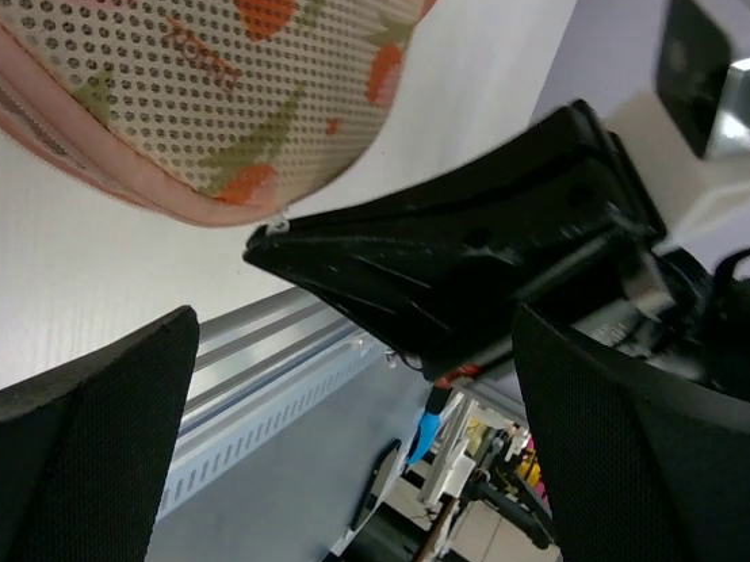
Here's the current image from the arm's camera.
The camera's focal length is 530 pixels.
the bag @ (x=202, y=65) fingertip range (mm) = 74
